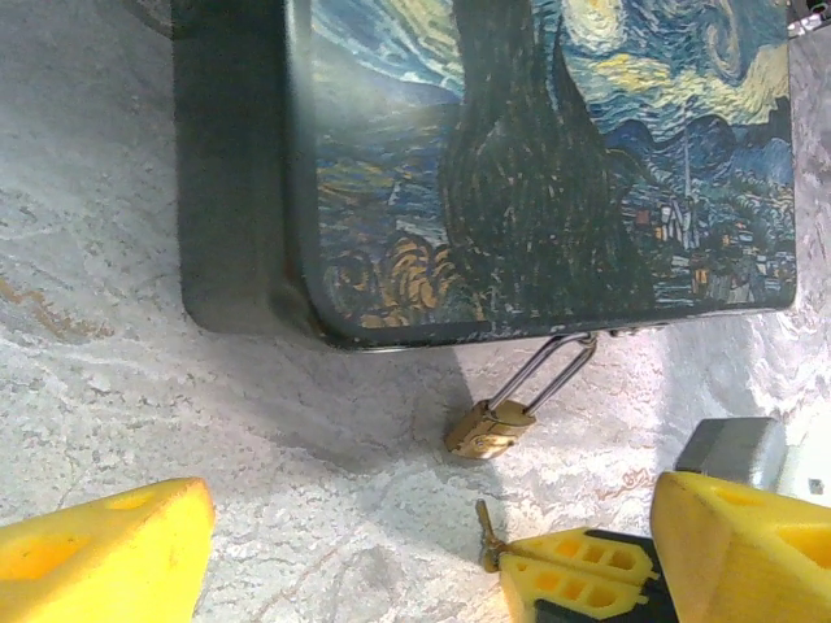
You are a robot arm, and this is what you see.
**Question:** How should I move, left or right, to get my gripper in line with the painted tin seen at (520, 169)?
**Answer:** right

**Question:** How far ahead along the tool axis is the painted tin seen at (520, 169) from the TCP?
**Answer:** 5.2 centimetres

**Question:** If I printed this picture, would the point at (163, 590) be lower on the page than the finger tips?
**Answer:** yes

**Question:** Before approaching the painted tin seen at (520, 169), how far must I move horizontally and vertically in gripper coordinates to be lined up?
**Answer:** 2.2 centimetres right and 5.0 centimetres up

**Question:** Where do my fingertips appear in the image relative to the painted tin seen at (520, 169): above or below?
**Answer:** below

